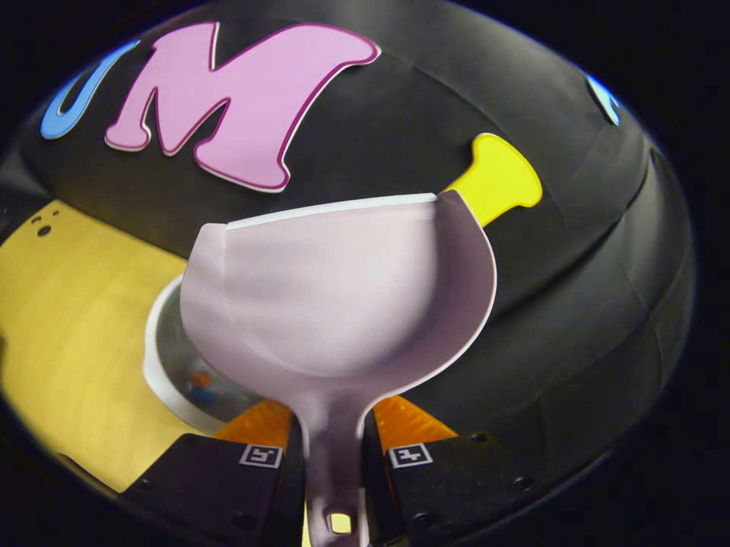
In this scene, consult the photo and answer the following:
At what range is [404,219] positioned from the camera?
18.3 cm

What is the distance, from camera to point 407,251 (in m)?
0.175

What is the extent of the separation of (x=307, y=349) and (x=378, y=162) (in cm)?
27.2

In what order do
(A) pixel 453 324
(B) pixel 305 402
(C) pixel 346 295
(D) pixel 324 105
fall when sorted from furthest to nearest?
(D) pixel 324 105 → (C) pixel 346 295 → (A) pixel 453 324 → (B) pixel 305 402

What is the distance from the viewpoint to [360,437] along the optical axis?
83 mm

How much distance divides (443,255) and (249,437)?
171 millimetres

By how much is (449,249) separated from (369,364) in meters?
0.107

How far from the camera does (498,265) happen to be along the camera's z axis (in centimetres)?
40.2

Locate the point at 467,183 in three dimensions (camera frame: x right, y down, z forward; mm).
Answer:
(150, -145, 306)

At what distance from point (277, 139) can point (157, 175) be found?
9.18 inches

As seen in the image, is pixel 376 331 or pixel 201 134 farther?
pixel 201 134

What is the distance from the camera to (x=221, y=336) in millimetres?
130

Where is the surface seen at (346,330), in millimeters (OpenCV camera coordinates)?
(-12, 42, 155)

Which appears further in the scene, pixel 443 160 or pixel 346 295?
pixel 443 160

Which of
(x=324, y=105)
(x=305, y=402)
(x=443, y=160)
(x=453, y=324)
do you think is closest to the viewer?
(x=305, y=402)

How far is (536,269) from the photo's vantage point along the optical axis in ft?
1.309

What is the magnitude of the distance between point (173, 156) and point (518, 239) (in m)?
0.588

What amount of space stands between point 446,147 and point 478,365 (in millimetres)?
473

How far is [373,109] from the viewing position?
234 mm

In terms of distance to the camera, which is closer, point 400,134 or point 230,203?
point 400,134

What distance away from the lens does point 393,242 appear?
0.178 meters

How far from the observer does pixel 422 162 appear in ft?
0.957

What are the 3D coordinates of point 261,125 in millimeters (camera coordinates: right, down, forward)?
(-124, -220, 239)
